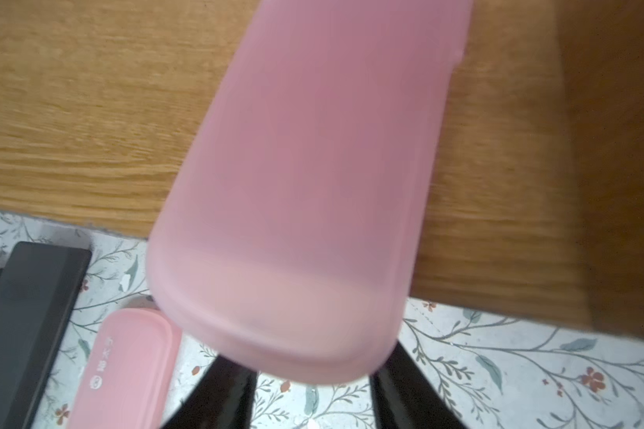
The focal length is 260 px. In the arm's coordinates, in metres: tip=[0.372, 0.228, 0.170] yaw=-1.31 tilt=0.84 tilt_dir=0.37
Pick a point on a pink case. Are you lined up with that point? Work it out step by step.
Pink case: pixel (121, 397)
Going straight down, the gripper lands at: (312, 341)
Offset right in the image ≈ -0.193 m
Offset up in the image ≈ -0.064 m
Image right, in the arm's axes = (cos(yaw), sin(yaw)) = (cos(-1.31), sin(-1.31)) = (0.258, -0.966)
Image up, in the arm's axes = (-sin(yaw), cos(yaw)) = (0.966, 0.258)
Move = offset right × image right + offset up × image up = -0.193 × (0.258, -0.966) + (-0.064) × (0.966, 0.258) = (-0.112, 0.170) m
Goal = tip + move = (0.372, 0.228) + (-0.112, 0.170) = (0.260, 0.398) m
Length of the move = √((-0.112)² + 0.170²) = 0.204 m
Lined up (within 0.02 m)? 0.204 ≥ 0.02, so no
